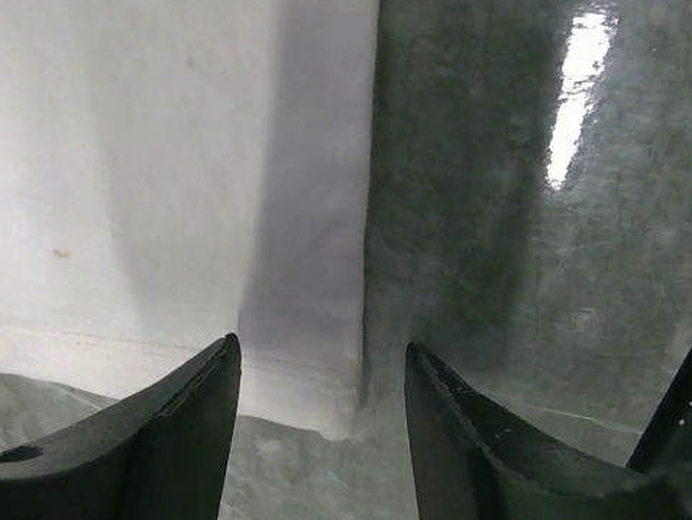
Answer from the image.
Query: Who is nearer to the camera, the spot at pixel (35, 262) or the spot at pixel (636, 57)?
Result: The spot at pixel (636, 57) sits closer.
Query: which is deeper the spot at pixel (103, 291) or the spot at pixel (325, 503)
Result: The spot at pixel (325, 503) is farther.
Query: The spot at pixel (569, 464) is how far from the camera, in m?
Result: It's about 0.071 m away.
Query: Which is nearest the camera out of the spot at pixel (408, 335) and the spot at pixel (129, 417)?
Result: Closer: the spot at pixel (129, 417)
